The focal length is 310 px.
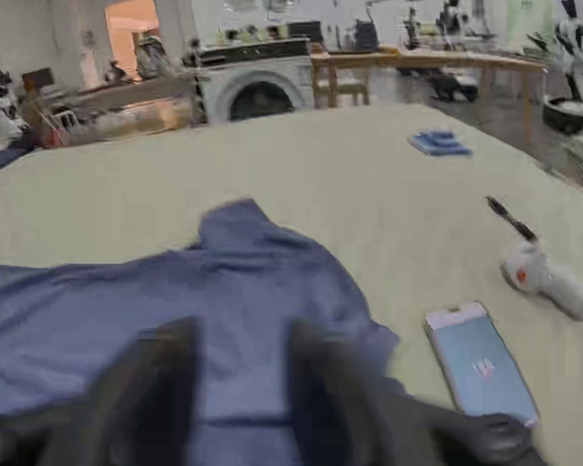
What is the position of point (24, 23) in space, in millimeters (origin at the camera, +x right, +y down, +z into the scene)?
(-4909, -3817, 3188)

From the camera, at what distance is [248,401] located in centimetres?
24.9

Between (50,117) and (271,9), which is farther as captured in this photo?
(271,9)

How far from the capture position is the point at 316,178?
0.605 metres

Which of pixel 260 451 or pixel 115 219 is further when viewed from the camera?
pixel 115 219

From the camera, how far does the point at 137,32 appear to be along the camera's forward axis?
15.968 feet

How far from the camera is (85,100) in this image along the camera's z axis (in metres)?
1.406

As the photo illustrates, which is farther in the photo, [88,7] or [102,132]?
[88,7]

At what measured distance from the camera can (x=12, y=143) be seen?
252.9 centimetres

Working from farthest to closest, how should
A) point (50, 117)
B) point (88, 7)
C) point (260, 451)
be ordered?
point (88, 7) > point (50, 117) > point (260, 451)

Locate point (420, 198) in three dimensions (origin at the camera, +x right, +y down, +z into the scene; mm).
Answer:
(230, -55, 513)

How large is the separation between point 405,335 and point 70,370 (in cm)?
35.1

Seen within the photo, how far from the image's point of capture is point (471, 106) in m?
3.508

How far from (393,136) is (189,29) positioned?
20.216 feet

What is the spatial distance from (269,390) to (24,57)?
21.636ft

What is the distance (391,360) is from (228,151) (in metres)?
0.667

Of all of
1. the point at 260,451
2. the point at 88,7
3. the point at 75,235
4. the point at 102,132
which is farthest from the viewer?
the point at 88,7

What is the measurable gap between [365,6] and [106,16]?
645.9 centimetres

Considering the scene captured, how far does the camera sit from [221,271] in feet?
1.248

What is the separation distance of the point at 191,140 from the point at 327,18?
785.6 cm

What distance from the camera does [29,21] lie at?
3293 millimetres

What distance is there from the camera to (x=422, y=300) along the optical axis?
13.11 inches
